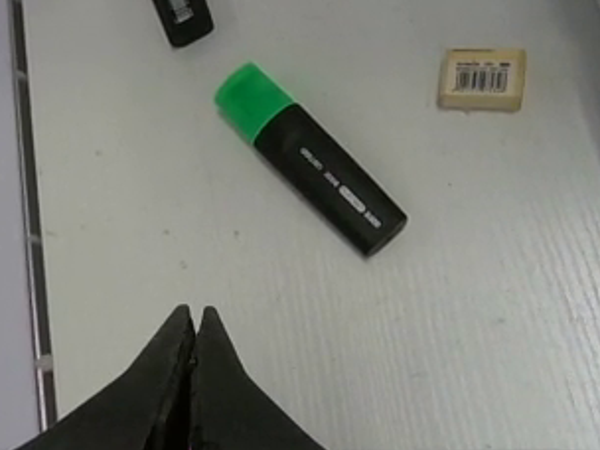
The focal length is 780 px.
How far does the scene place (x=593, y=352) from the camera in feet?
0.971

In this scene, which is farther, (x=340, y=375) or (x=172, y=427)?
(x=340, y=375)

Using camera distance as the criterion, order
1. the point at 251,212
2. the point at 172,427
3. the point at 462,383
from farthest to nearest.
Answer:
the point at 251,212 > the point at 462,383 > the point at 172,427

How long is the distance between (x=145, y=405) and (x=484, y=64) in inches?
10.49

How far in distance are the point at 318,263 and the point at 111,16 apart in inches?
7.08

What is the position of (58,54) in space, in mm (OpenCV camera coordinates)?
(-130, -92, 408)

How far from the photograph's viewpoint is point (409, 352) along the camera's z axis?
1.031 feet

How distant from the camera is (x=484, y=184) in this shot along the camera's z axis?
0.325 metres

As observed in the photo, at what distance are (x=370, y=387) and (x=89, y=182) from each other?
0.563 ft

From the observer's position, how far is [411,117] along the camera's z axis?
1.120 ft

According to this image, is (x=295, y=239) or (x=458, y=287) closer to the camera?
(x=458, y=287)

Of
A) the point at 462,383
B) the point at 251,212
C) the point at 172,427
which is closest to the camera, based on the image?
the point at 172,427

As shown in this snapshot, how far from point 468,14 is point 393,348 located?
0.149 meters

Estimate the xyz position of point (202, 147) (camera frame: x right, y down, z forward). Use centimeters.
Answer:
(-4.7, -3.7, 36.7)

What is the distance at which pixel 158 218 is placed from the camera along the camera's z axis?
0.363 meters

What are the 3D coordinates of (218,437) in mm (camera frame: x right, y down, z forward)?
(-9, 23, 85)

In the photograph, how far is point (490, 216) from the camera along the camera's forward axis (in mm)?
320

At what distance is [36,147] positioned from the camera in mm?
395

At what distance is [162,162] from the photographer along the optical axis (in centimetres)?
37.1

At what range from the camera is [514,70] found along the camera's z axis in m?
0.323

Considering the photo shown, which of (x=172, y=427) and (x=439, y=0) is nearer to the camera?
(x=172, y=427)

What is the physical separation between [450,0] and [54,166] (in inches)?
8.18

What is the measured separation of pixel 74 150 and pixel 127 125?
3.2 centimetres
